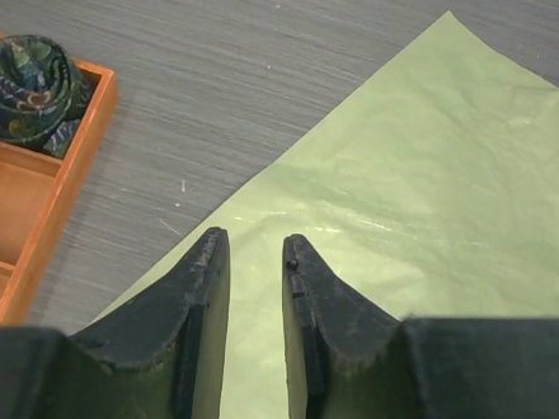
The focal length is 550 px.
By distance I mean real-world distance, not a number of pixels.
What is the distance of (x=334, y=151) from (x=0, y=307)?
11.72 inches

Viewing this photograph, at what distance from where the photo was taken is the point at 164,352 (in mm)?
70

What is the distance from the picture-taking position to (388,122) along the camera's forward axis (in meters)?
0.52

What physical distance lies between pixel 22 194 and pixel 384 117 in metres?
0.33

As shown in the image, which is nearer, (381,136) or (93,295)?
(93,295)

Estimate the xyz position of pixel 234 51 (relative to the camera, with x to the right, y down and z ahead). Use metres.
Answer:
(-0.043, -0.151, 0.515)

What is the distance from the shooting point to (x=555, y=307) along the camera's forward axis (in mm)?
488

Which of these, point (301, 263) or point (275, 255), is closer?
point (301, 263)

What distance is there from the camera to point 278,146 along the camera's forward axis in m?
0.49

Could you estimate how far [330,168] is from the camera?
49.4 centimetres

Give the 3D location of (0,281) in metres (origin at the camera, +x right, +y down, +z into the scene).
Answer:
(-0.213, 0.055, 0.414)

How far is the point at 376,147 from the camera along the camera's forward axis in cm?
50.8

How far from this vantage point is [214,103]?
1.623ft

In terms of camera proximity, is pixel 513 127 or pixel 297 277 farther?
pixel 513 127

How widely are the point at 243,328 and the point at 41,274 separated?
0.16m

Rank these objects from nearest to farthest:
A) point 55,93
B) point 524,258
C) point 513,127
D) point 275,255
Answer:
1. point 55,93
2. point 275,255
3. point 524,258
4. point 513,127

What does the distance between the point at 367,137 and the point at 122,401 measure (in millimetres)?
478

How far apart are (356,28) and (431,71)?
8.6 cm

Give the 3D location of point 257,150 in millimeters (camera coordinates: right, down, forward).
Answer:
(-20, -53, 488)

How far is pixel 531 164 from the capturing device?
1.722 feet

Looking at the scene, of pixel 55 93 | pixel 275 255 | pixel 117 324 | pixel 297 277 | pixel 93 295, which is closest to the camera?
pixel 117 324

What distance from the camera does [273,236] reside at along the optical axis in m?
0.46

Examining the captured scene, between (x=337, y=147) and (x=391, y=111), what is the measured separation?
0.07m
